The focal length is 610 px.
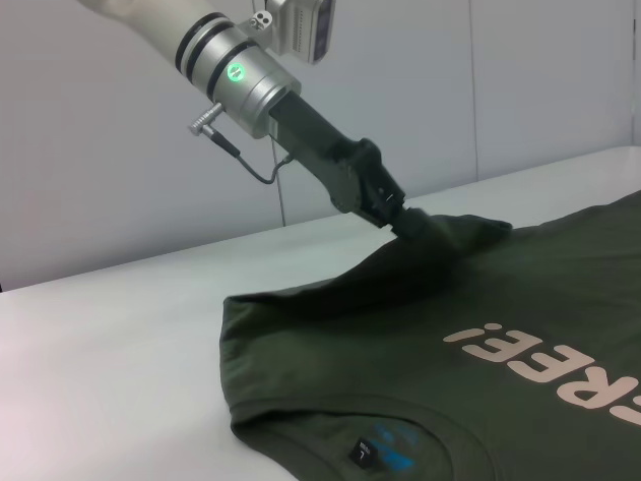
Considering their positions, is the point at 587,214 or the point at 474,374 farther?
the point at 587,214

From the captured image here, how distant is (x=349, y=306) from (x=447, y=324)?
0.094 metres

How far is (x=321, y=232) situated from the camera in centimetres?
87.5

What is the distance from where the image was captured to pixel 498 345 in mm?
454

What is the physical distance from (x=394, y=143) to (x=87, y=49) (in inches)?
19.08

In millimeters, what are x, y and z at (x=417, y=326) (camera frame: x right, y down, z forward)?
(79, 71, 502)

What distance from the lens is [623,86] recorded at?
122.1 cm

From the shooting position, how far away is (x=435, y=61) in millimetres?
1024

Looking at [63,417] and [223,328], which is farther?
[223,328]

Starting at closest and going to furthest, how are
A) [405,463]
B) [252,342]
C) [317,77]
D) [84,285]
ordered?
[405,463]
[252,342]
[84,285]
[317,77]

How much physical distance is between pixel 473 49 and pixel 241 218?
1.628 feet

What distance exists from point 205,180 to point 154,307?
0.293 metres

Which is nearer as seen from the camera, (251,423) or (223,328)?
(251,423)

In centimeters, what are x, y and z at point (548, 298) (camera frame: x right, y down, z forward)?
(19.6, 5.0, 53.1)

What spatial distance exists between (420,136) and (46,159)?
578mm

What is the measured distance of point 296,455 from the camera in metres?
0.351

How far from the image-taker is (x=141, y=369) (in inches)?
19.69

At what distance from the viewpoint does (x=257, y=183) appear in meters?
0.929

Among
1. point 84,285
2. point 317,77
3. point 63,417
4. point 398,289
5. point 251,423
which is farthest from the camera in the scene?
point 317,77

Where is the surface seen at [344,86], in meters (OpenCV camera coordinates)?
(0.038, -0.240, 0.963)

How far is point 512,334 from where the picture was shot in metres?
0.468

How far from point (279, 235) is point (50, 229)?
0.303 metres

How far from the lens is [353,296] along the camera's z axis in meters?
0.559
